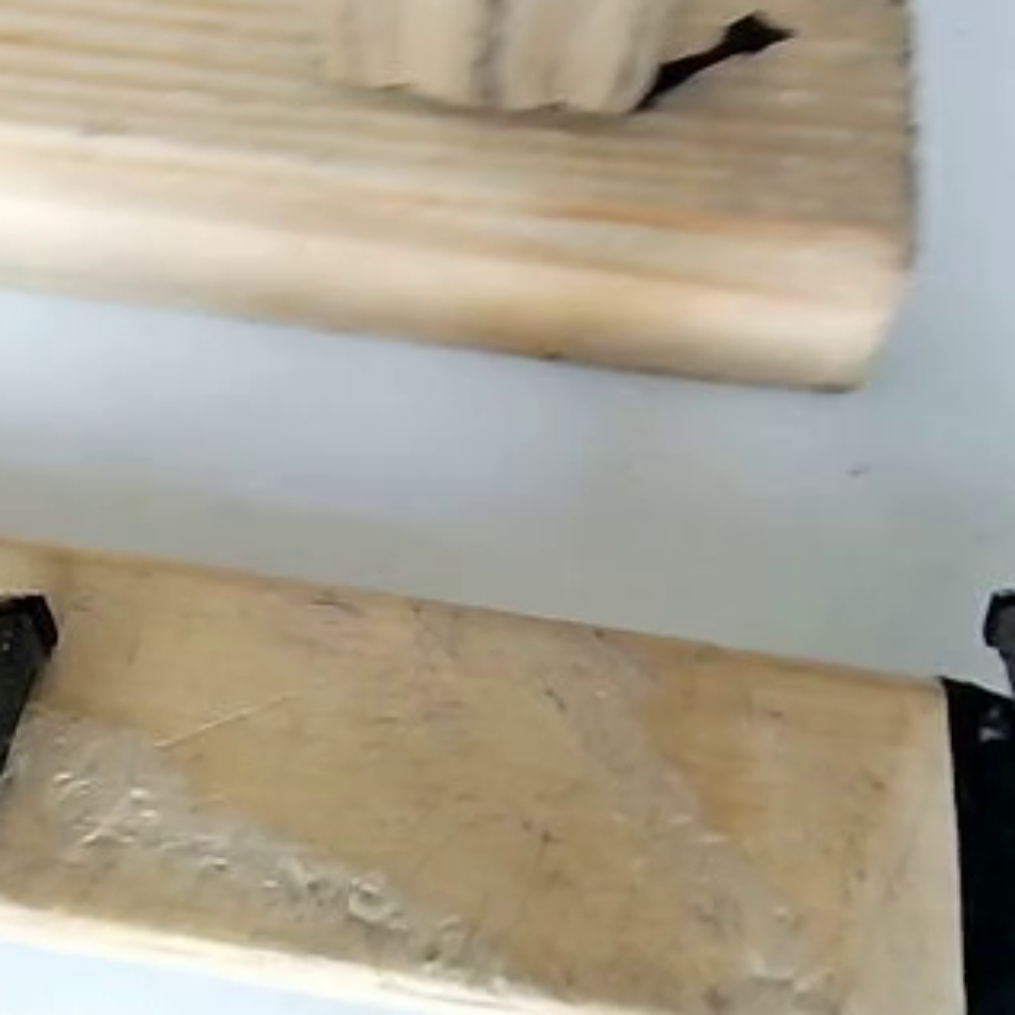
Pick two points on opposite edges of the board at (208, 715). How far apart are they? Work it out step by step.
Physical span ≈ 3.5 cm
Endpoints: (170, 959), (231, 576)
Span in pixels = √((231 − 170)² + (959 − 576)²) = 388 px
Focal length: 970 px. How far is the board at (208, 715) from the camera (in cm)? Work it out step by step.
Distance = focal length × physical span ÷ span in pixels = 970 × 3.5 ÷ 388 = 8.8 cm
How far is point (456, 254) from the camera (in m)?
0.108
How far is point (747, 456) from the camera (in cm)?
11.6
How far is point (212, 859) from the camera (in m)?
0.088
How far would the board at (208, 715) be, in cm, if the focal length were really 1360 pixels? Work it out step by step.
Distance = focal length × physical span ÷ span in pixels = 1360 × 3.5 ÷ 388 = 12.3 cm
